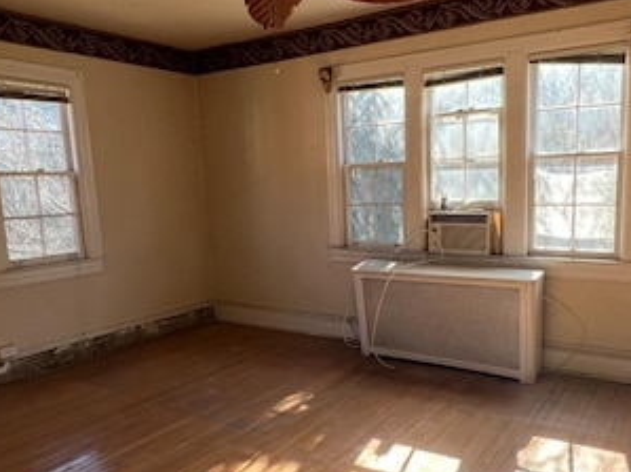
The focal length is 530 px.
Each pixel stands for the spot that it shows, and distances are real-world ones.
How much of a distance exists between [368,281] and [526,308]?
121 centimetres

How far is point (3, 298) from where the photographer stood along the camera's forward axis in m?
4.08

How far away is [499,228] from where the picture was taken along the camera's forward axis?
143 inches

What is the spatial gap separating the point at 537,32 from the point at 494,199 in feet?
3.60

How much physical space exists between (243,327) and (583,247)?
10.3 feet

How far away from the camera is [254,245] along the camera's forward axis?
16.8 ft

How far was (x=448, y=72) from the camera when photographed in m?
3.78

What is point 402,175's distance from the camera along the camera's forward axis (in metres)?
4.09

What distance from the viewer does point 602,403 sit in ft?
9.55

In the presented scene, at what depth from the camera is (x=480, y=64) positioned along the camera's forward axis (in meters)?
3.59

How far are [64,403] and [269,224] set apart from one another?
2.17 meters

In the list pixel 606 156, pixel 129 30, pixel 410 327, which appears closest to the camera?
pixel 606 156

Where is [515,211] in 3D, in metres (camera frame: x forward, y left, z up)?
(3.54, -1.40, 0.16)

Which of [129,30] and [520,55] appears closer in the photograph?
[520,55]

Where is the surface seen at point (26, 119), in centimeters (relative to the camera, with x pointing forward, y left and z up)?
(423, 205, 83)

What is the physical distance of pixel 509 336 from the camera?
10.8 ft

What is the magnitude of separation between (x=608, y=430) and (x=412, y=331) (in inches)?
58.4

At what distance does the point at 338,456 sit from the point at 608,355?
6.32ft

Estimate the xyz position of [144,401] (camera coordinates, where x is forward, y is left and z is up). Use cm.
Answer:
(349, 105, -107)

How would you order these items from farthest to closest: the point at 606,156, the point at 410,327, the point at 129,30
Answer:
the point at 129,30
the point at 410,327
the point at 606,156

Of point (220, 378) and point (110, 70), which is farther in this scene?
point (110, 70)

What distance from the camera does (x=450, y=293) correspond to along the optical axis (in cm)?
353
